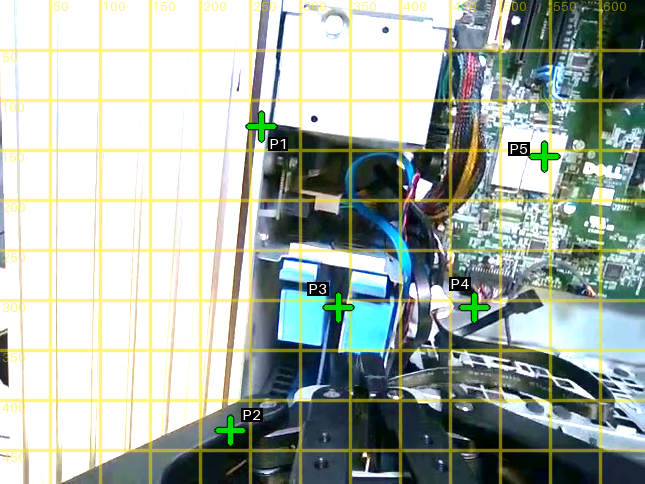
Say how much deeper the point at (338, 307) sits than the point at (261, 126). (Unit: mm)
44 mm
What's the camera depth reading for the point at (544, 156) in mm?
276 mm
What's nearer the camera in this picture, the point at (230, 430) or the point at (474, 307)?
the point at (230, 430)
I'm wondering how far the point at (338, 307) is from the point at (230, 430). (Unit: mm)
113 mm
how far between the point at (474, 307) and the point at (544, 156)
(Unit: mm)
120 mm
